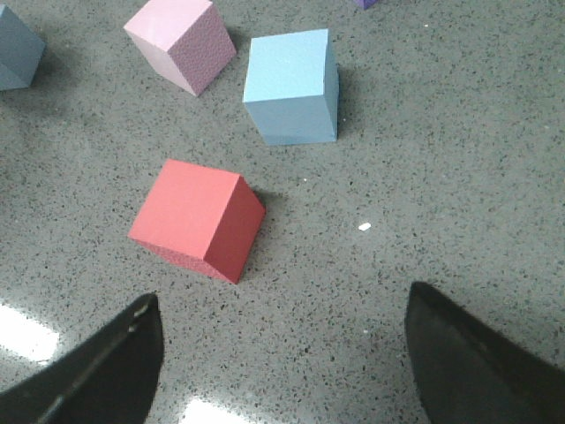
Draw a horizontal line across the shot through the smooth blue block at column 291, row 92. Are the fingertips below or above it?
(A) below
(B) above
A
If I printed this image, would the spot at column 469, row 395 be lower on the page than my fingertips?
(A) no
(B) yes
B
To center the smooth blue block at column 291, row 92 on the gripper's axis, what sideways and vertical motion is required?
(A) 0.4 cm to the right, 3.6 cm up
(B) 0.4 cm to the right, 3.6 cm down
A
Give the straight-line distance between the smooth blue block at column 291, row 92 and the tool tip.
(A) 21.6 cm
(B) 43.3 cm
A
